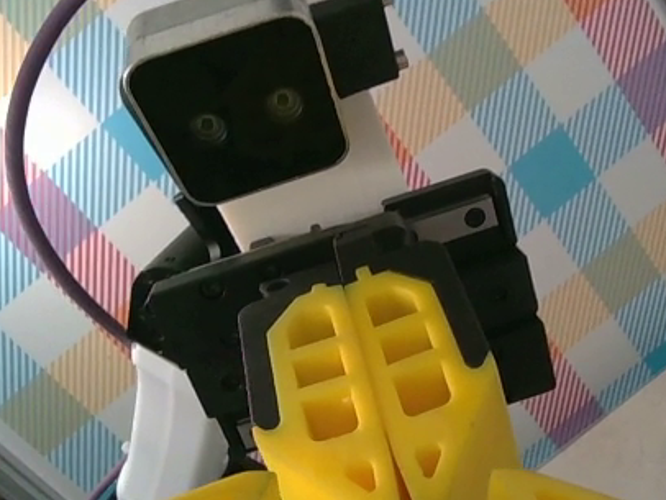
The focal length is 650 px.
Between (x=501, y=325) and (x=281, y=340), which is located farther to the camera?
(x=501, y=325)

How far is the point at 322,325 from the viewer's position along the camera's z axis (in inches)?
5.77

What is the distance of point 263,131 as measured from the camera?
15.0 centimetres

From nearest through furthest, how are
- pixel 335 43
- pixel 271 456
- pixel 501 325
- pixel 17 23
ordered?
pixel 271 456
pixel 335 43
pixel 501 325
pixel 17 23

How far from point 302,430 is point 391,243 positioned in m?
0.055

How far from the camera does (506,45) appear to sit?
2.544 ft

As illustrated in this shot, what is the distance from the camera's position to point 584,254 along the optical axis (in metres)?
0.845

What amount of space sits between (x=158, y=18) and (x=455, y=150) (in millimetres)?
687

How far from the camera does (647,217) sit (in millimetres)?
841

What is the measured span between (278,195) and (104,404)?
742 mm

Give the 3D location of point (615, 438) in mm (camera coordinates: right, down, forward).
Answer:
(357, 238, 787)

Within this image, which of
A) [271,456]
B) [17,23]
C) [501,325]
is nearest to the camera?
[271,456]

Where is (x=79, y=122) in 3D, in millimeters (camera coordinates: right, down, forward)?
(-290, -147, 758)

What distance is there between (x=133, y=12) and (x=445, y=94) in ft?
1.216

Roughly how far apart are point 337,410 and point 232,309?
55mm

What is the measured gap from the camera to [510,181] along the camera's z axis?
0.814 metres

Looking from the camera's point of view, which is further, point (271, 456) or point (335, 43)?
point (335, 43)

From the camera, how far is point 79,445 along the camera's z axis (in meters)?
0.844

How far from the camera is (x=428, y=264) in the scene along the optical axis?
148 mm

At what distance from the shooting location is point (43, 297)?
0.798m

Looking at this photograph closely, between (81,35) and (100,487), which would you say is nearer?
(100,487)

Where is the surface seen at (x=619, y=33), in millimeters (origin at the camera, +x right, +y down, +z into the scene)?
(357, -270, 783)

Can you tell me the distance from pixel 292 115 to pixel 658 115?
0.803 m
